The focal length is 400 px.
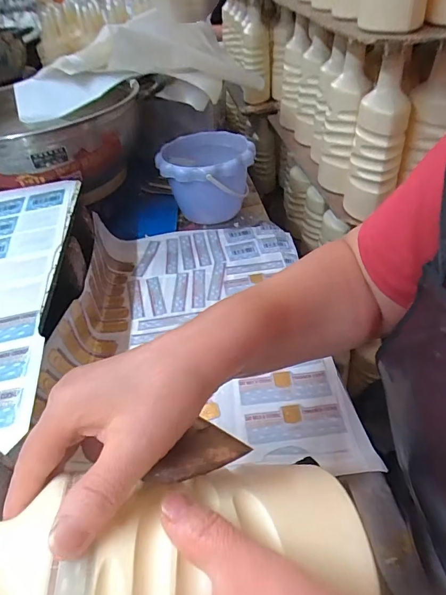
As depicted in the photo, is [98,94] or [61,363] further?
[98,94]

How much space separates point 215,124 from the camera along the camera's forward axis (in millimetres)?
1284

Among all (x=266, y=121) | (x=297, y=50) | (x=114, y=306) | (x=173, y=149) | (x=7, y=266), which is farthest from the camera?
(x=266, y=121)

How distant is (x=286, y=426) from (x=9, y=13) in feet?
6.743

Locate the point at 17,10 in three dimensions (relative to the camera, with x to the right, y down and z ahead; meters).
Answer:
(-0.839, -1.173, 1.654)

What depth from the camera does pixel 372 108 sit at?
1.873ft

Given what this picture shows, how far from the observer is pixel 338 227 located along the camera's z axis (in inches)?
32.63

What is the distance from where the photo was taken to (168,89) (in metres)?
0.733

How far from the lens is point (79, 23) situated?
1371 millimetres

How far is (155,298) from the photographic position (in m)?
0.564

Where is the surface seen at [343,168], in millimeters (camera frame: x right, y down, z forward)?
(209, -223, 703)

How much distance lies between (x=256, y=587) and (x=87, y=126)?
56.1 cm

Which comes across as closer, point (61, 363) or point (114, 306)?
point (61, 363)

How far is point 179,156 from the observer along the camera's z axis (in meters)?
0.713

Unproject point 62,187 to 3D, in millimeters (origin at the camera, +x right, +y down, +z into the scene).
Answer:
(-217, -149, 544)

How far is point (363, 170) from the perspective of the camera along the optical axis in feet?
2.003

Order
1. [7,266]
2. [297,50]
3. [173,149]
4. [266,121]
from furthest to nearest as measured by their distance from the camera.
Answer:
1. [266,121]
2. [297,50]
3. [173,149]
4. [7,266]

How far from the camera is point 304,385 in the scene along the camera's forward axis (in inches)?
17.04

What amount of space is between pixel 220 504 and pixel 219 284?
1.262 feet

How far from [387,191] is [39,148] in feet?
1.642

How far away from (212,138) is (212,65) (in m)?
0.213

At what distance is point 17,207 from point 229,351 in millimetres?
410

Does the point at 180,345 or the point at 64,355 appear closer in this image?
the point at 180,345
